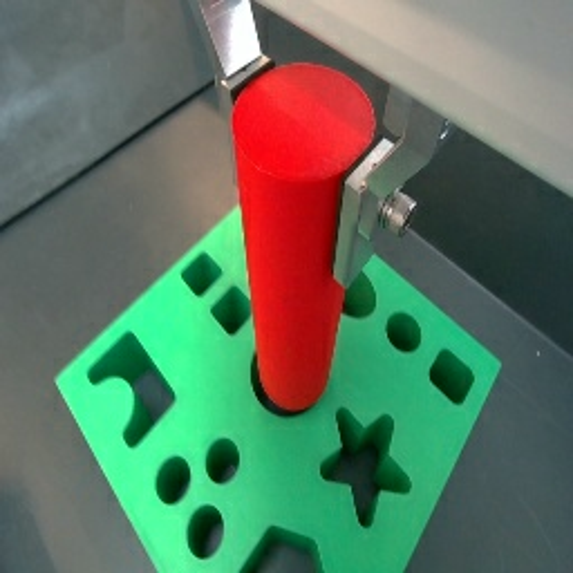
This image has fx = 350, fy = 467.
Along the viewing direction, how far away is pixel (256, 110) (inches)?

The depth is 4.8 in.

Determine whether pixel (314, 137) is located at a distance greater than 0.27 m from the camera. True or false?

False.

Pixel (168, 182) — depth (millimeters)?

I'd say 407 mm.

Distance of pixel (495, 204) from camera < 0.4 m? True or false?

True.

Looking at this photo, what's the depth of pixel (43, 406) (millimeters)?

Around 290 mm.

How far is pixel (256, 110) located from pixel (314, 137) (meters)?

Straight line: 0.022 m.

